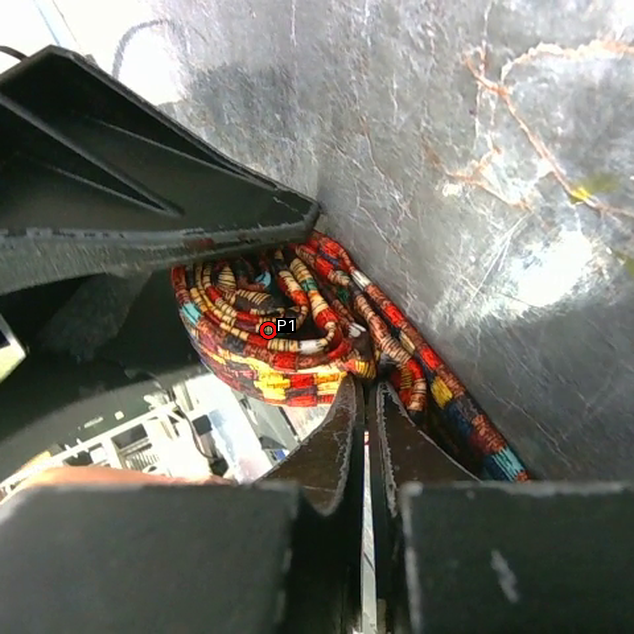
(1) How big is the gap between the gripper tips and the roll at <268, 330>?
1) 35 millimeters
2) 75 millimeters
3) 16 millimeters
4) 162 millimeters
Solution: 1) 35 millimeters
